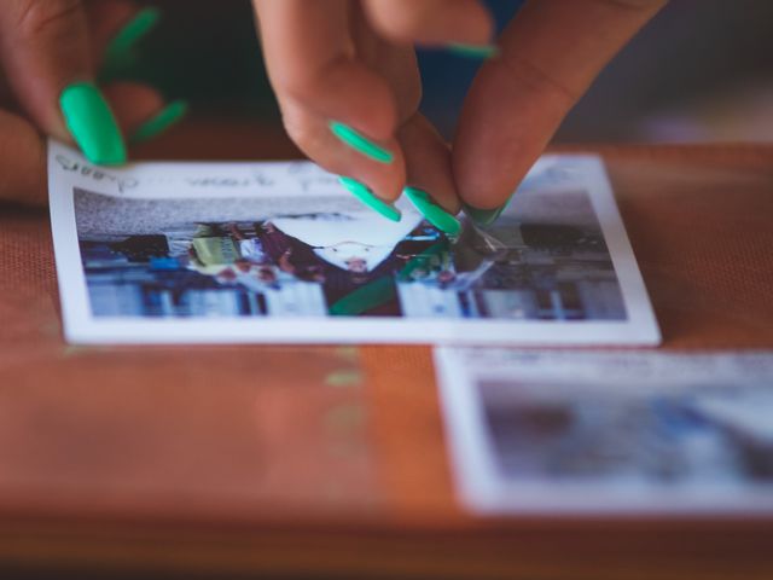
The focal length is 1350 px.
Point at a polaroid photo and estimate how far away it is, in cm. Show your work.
Location: (333, 257)
Opposite edges: (58, 248), (638, 272)
Apparent size = sqrt((638 - 58)**2 + (272 - 248)**2) = 580 px
Real size ~ 10.7 cm
Depth = focal length * real size / apparent size = 1350 * 10.7 / 580 = 24.9 cm
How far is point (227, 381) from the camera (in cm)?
22.3
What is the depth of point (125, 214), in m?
0.261
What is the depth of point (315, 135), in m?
0.238
